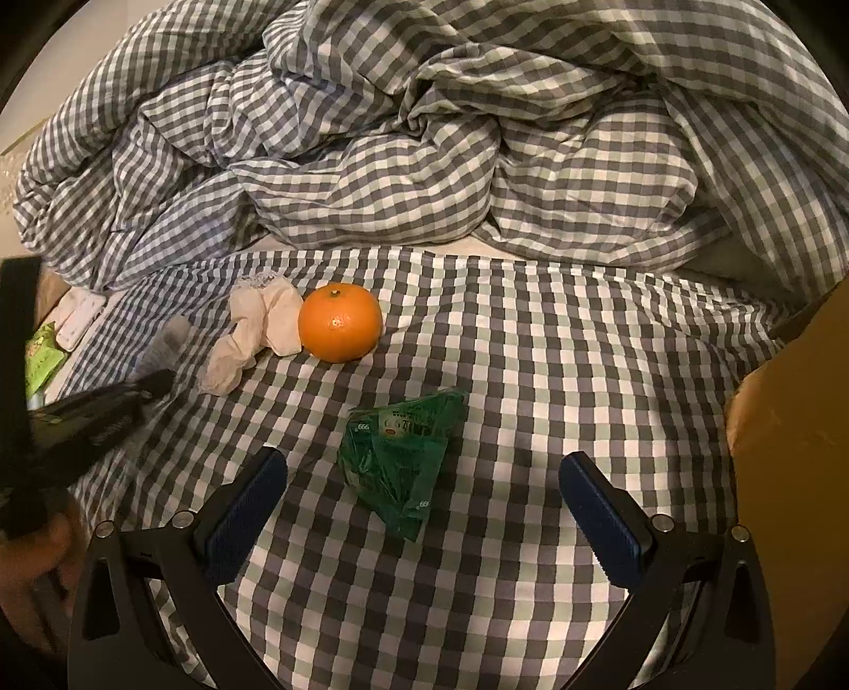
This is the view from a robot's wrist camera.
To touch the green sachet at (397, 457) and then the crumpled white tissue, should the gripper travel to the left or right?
left
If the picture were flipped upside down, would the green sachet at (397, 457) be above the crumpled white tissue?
yes
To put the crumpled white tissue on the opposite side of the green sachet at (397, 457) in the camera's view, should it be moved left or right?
right
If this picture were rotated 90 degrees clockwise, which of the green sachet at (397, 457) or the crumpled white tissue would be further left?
the green sachet
